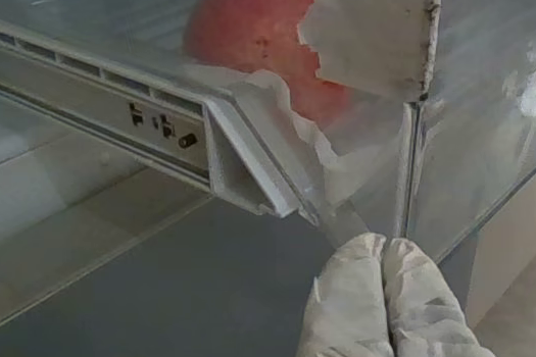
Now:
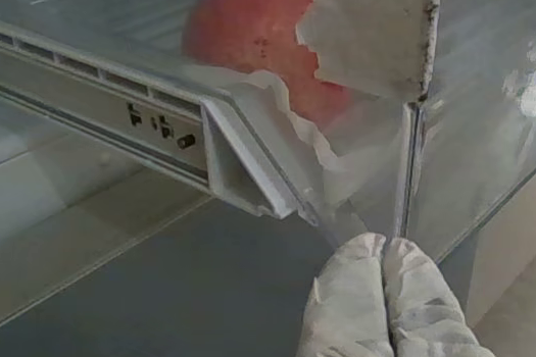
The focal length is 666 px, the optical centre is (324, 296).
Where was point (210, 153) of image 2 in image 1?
[212, 152]
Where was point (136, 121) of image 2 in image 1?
[137, 121]
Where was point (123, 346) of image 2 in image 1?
[123, 345]
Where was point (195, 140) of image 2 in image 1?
[196, 139]
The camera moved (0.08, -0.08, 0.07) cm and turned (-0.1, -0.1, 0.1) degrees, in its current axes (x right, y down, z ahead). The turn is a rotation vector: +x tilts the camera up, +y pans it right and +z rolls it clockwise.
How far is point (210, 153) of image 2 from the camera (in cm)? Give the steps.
Same point in image 1: (212, 152)
Lens distortion: small
Without the rotation = (212, 152) rotated by (0.1, 0.1, -0.1) degrees = (213, 151)
Parallax in x = 213 - 210 = 3 px, too small to triangulate
Depth by eye ≈ 25.2 cm
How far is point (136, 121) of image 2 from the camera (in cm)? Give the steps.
Same point in image 1: (137, 121)
Lens distortion: small
Without the rotation = (137, 121) rotated by (0.1, 0.1, -0.1) degrees = (138, 120)
Parallax in x = 138 - 136 = 2 px, too small to triangulate
Depth by eye ≈ 28.1 cm
